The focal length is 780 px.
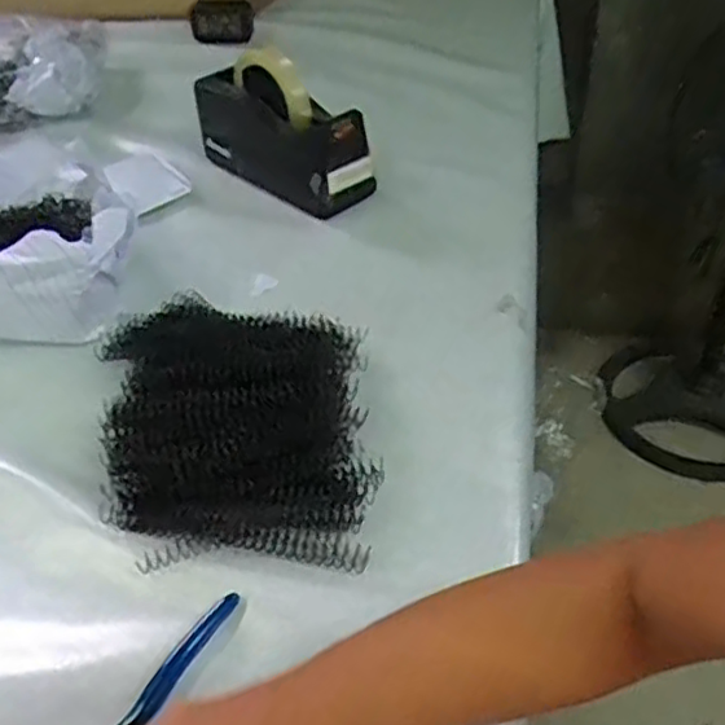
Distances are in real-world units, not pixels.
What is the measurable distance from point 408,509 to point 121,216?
0.33 m

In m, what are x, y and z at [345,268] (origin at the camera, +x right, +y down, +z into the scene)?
(-0.016, -0.087, 0.718)

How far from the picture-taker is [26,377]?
2.049ft

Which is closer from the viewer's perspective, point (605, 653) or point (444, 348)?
point (605, 653)

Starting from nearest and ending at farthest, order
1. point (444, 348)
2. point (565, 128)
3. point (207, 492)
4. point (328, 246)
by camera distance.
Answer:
point (207, 492)
point (444, 348)
point (328, 246)
point (565, 128)

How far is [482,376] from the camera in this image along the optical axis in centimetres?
58.4

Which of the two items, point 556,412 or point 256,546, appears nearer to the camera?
point 256,546

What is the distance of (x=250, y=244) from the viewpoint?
0.76m

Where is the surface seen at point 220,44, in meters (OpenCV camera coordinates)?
(-0.203, -0.454, 1.110)

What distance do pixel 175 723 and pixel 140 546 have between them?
0.17 meters

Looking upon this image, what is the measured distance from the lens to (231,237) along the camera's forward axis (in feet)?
2.50

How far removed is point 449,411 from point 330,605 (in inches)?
6.88

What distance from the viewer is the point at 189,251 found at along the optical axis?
74.5 cm

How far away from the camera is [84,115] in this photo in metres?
0.97

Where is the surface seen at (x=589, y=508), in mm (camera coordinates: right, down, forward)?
(472, 303, 1616)

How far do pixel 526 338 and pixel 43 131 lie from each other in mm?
685

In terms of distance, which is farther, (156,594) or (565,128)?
(565,128)

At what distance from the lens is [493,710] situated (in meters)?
0.33

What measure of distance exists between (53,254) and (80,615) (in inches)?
10.52

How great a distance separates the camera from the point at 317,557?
0.47 metres

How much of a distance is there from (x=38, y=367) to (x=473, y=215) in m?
0.40

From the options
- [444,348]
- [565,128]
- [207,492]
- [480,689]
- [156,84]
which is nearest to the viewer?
[480,689]

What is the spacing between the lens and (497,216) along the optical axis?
2.358ft
